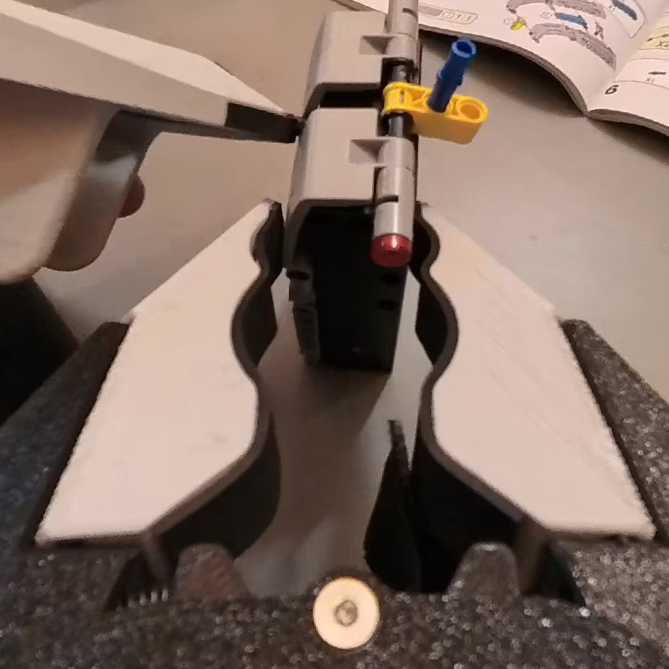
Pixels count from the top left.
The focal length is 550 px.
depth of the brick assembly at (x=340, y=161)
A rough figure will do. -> Its depth is about 11 cm.
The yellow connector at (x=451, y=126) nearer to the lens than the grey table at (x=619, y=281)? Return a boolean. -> true
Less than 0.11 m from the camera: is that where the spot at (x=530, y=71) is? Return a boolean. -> false
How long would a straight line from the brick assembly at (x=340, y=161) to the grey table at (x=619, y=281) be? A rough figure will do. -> The distance is about 15 cm.
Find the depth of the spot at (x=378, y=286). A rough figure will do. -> 14 cm, roughly.
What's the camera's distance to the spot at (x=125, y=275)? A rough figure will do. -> Its depth is about 23 cm.
